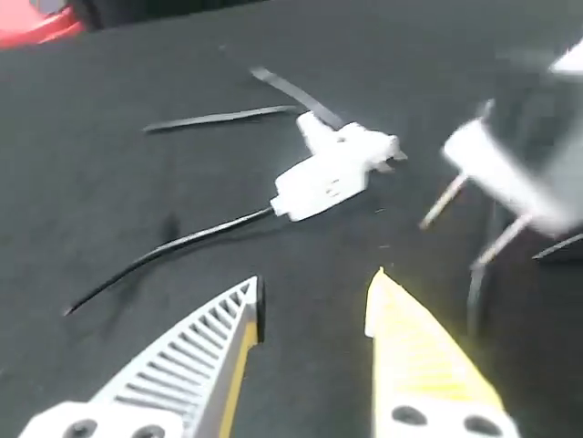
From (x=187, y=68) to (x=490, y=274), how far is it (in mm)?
280

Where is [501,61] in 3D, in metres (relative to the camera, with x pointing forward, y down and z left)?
(0.315, -0.115, -0.166)

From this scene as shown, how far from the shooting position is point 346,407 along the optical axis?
7.69 inches

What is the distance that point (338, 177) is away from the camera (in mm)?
244

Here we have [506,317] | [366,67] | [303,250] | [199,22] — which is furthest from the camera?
[199,22]

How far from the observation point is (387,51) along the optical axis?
0.338 metres

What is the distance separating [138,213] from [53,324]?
0.081 meters

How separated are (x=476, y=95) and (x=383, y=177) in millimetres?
101

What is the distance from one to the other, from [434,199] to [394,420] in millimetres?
200

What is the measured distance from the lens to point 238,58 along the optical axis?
1.161 feet

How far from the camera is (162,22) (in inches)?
15.75

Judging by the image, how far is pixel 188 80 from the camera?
345 millimetres

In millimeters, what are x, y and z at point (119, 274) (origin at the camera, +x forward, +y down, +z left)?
(248, 36, 97)

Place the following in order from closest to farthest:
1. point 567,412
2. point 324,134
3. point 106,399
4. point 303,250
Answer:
point 106,399, point 567,412, point 303,250, point 324,134

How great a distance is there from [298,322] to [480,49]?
0.259 metres

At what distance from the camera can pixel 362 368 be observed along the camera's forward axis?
204 millimetres

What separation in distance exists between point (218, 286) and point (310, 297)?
0.053 m

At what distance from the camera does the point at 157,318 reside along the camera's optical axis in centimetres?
23.1

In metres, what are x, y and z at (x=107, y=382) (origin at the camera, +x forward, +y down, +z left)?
(0.216, 0.087, 0.091)

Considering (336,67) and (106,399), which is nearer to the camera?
(106,399)

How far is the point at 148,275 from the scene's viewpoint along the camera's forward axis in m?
0.247

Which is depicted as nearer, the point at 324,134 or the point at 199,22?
the point at 324,134

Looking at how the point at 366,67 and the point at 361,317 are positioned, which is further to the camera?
the point at 366,67
